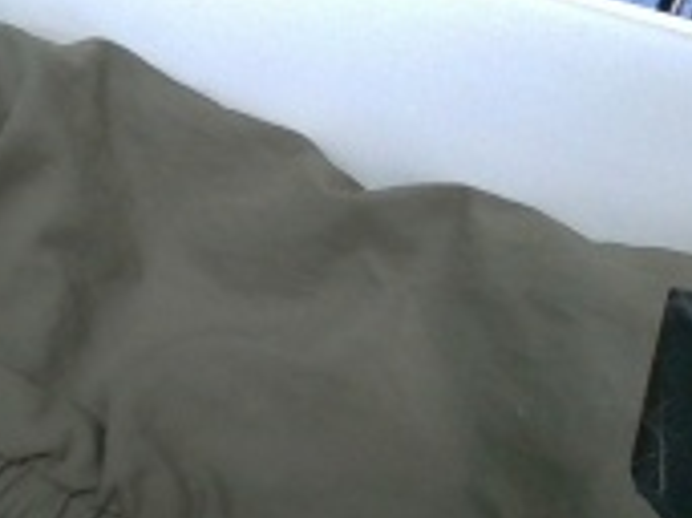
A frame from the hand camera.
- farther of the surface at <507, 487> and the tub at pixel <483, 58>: The tub at pixel <483, 58>
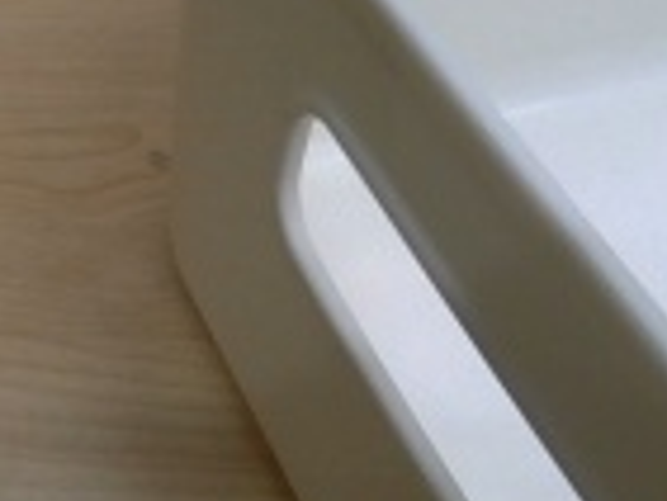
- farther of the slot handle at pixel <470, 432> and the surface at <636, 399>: The slot handle at pixel <470, 432>
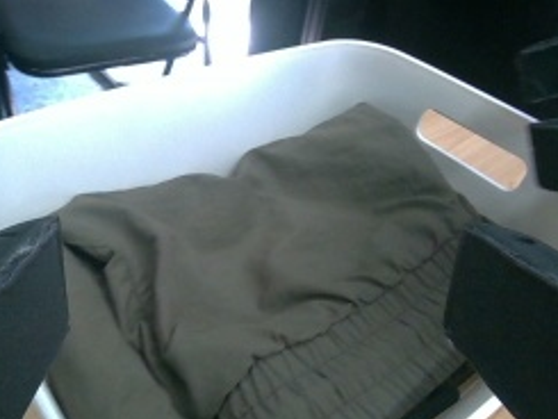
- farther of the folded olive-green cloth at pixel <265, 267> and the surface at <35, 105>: The surface at <35, 105>
